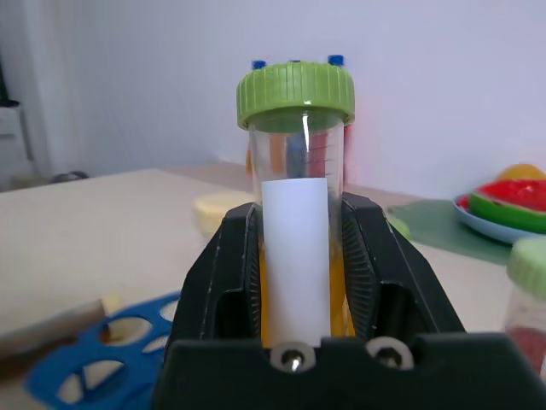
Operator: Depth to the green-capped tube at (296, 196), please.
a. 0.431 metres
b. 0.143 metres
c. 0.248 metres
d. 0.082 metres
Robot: d
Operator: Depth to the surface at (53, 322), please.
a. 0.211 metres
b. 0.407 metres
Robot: a
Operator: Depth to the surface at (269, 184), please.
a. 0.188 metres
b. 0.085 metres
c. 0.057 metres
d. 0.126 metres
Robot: b
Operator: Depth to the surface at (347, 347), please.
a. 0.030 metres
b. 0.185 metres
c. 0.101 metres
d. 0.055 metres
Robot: d
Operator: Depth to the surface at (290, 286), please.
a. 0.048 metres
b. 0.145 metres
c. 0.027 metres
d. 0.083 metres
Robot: d
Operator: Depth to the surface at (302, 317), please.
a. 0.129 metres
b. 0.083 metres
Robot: b
